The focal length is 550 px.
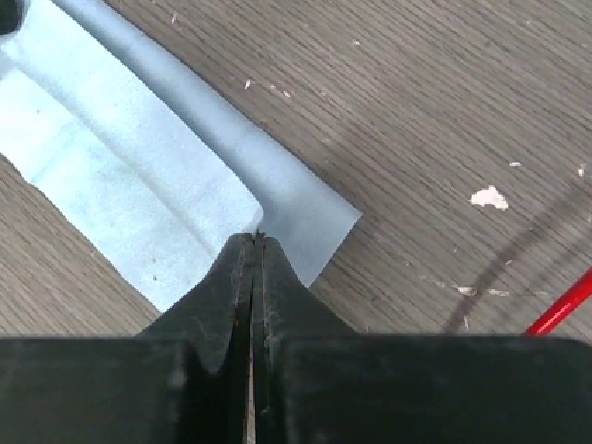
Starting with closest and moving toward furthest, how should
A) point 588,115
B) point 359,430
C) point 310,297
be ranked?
point 359,430 → point 310,297 → point 588,115

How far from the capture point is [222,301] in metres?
0.097

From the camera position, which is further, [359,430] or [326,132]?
[326,132]

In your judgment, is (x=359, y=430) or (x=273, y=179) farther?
(x=273, y=179)

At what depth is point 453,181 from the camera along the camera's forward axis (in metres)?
0.170

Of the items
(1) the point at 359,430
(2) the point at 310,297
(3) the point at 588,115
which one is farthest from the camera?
(3) the point at 588,115

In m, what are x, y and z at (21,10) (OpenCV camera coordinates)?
(-0.090, -0.069, 0.170)

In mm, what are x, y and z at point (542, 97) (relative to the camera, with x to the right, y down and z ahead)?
(74, -38, 167)

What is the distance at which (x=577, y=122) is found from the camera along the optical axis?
0.166 metres

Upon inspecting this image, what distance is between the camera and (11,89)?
18.3cm

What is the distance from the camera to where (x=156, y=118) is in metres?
0.170

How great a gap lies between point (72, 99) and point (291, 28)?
2.95 inches

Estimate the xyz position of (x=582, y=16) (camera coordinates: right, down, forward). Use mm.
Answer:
(86, -62, 166)

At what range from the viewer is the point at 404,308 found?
17.1 cm

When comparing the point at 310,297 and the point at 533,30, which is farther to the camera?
the point at 533,30

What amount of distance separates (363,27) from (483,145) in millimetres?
52

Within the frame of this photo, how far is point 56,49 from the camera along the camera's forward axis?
0.172 meters

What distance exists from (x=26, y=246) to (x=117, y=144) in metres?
0.050

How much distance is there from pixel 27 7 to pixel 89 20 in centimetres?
2.0

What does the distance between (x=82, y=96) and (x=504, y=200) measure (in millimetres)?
135

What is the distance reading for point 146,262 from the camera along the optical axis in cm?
17.9

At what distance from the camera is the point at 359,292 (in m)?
0.172

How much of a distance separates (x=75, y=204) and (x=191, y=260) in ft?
0.147
